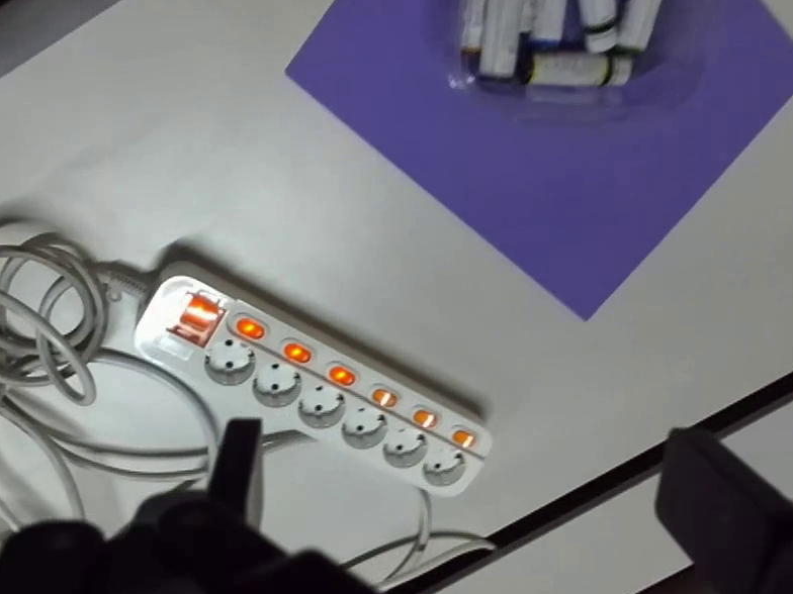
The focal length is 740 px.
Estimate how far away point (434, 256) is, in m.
0.596
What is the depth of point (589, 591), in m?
0.785
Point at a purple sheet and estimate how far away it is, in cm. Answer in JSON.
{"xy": [571, 192], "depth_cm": 59.0}
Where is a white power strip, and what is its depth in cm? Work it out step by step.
Pixel: (270, 371)
Endpoints: (290, 428), (337, 340)
Span in pixels = √((337 - 290)² + (428 - 340)²) = 100 px
True span ≈ 8.5 cm
Depth = focal length × true span / span in pixels = 740 × 8.5 / 100 = 62.9 cm
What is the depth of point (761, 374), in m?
0.703
